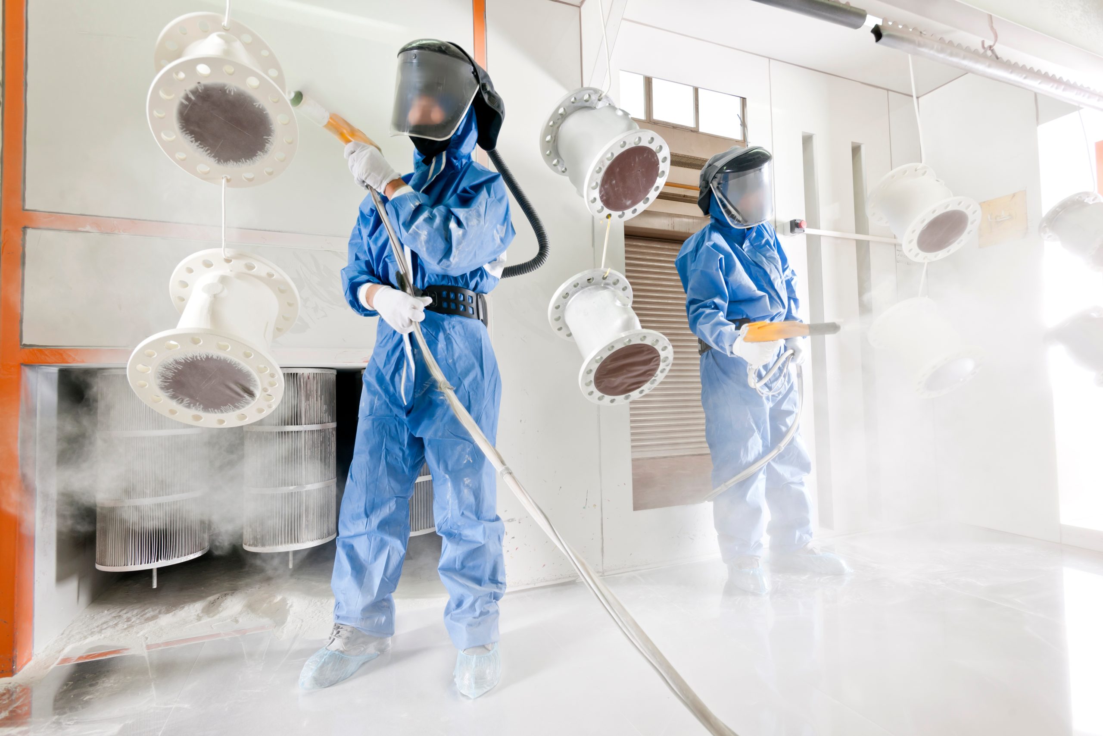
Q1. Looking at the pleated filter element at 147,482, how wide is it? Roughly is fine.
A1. Something like 0.4 m.

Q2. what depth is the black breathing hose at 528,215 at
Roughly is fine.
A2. About 1.8 m.

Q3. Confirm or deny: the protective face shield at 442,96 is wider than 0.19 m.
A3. Yes

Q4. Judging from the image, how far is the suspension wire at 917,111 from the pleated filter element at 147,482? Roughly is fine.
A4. Approximately 2.7 m.

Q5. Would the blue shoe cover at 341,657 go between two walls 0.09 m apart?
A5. No

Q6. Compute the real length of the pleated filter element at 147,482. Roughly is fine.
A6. Around 0.6 m, longest side.

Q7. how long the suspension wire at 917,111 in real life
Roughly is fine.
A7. 0.4 m.

